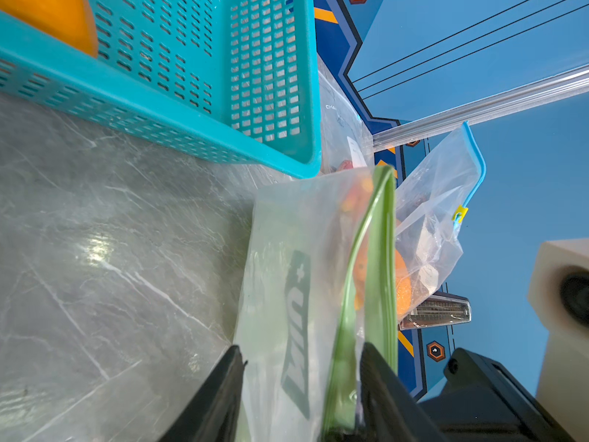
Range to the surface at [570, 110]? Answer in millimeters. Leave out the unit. 576
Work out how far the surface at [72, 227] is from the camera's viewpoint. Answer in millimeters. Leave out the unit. 167
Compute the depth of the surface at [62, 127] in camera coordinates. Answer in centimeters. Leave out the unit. 16.8
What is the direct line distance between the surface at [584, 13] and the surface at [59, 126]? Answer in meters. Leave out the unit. 0.823
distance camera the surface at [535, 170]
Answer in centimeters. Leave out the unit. 59.7
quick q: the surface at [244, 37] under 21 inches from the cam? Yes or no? Yes
